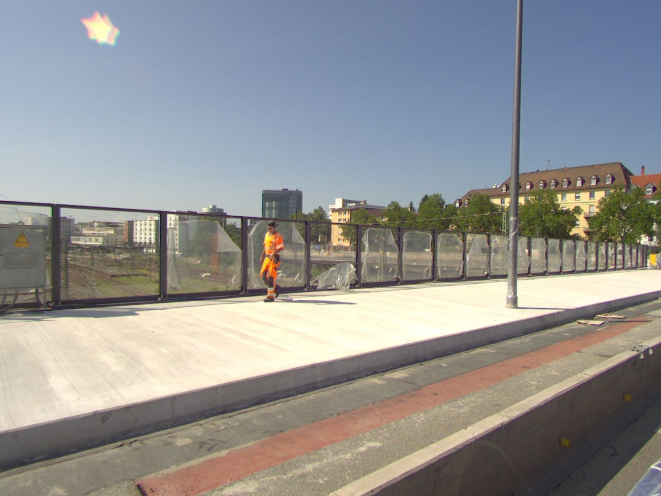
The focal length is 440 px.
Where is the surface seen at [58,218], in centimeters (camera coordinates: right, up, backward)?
(-492, 52, -776)

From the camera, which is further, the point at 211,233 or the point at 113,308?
the point at 211,233

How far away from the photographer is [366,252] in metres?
13.4

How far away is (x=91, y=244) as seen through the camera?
8.23 m

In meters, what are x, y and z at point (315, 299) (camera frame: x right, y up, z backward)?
(-0.35, -1.12, -10.06)

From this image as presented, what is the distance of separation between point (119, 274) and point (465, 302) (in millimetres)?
7656

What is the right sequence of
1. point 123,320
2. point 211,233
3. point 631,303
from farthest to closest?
point 631,303 > point 211,233 > point 123,320

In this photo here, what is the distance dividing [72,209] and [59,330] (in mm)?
2788

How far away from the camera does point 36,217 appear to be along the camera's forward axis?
7.60 metres

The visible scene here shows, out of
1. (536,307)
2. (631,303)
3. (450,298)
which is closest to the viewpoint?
(536,307)

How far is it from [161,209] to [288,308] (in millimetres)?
3347

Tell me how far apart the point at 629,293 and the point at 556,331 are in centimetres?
725

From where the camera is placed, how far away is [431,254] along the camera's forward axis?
15769 mm

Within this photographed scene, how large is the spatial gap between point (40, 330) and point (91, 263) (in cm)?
249

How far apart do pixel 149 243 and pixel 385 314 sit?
5028mm

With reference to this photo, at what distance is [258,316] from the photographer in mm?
7668

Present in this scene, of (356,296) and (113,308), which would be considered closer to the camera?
(113,308)

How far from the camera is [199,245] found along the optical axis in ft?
32.1

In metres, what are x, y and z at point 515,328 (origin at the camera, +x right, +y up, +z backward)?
(3.51, -1.48, -8.55)

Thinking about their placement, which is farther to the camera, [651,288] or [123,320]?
[651,288]

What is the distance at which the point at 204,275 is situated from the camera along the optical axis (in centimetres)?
979

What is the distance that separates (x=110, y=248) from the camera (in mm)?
8428

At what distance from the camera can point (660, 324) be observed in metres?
9.49
